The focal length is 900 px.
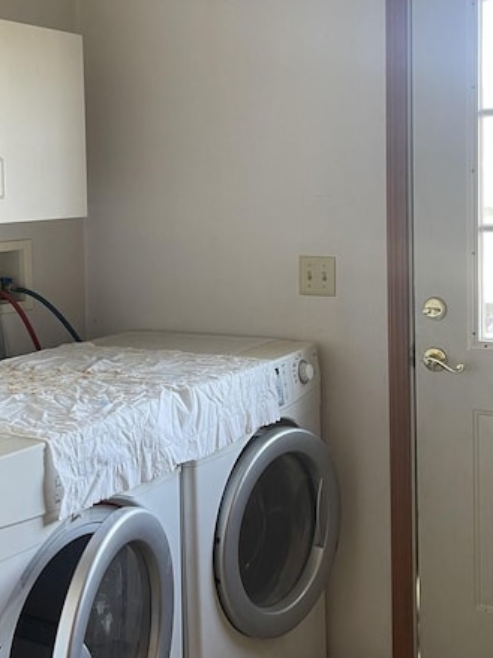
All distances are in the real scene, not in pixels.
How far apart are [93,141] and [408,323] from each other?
1.14m

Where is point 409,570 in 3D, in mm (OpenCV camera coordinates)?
(435, 637, 2497)

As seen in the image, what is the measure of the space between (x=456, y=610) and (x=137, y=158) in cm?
156

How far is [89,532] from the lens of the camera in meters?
1.67

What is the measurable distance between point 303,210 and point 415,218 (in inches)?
12.5

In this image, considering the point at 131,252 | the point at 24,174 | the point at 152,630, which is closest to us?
the point at 152,630

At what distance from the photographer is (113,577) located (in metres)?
1.76

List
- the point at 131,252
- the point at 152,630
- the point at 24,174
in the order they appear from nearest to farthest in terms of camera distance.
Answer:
the point at 152,630, the point at 24,174, the point at 131,252

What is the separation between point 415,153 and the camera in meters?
2.33

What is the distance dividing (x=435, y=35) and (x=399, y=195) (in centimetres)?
42

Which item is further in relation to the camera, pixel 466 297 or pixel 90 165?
pixel 90 165

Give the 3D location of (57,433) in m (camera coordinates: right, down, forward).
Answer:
(-0.33, 0.18, 1.59)

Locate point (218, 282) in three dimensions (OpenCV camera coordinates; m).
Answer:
(-0.08, -0.14, 2.66)

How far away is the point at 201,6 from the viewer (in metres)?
2.55

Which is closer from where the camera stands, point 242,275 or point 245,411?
point 245,411

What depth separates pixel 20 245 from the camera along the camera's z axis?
8.54 ft

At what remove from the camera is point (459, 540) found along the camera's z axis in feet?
8.02

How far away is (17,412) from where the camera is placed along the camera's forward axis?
5.72 feet

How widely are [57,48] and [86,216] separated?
1.94ft

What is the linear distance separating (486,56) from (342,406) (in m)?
1.01

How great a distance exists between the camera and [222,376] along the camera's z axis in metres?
2.03

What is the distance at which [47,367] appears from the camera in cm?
223

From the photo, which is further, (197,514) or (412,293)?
(412,293)
